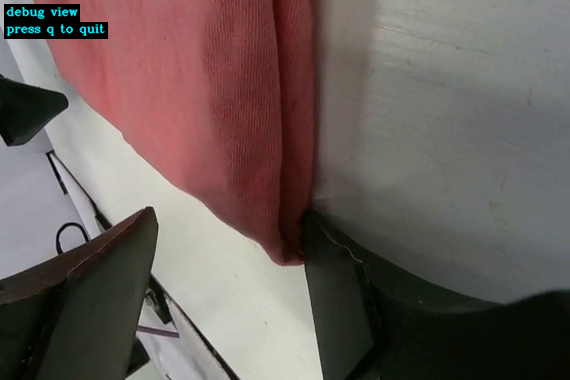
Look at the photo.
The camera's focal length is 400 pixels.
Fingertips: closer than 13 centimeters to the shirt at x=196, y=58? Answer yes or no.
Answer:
Yes.
